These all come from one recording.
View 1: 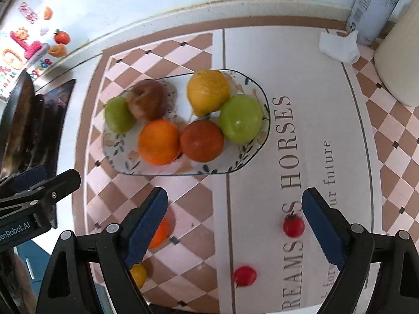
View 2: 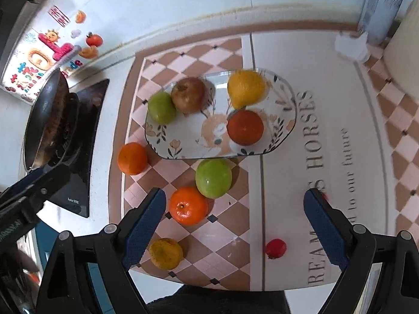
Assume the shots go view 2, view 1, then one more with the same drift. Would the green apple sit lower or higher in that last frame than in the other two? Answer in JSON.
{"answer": "higher"}
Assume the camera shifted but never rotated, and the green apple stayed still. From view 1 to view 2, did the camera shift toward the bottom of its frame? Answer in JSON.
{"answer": "no"}
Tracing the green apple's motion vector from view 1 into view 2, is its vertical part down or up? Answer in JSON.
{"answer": "down"}
